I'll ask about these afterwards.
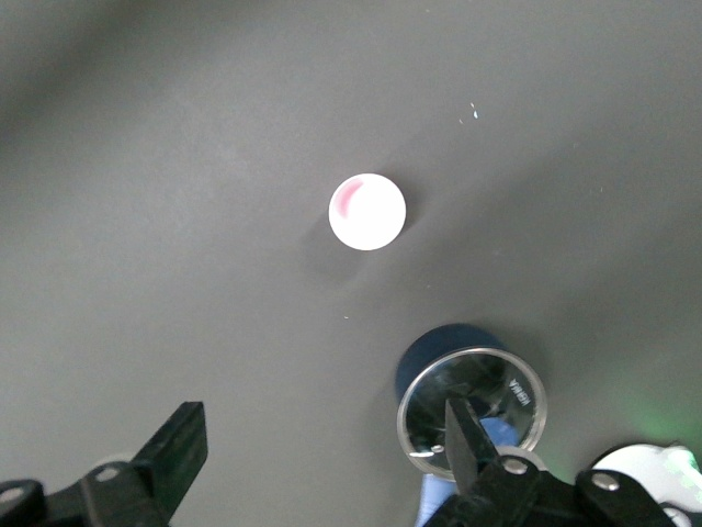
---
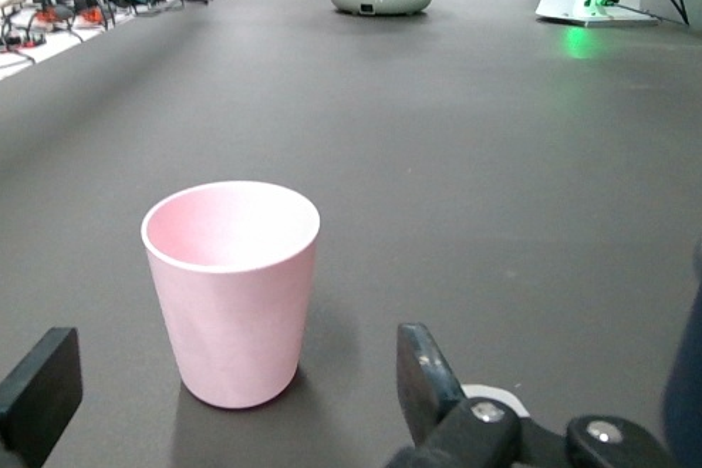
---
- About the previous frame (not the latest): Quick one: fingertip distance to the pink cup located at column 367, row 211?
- I estimate 29.2 centimeters.
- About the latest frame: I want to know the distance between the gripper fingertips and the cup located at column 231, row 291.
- Roughly 4.6 centimeters.
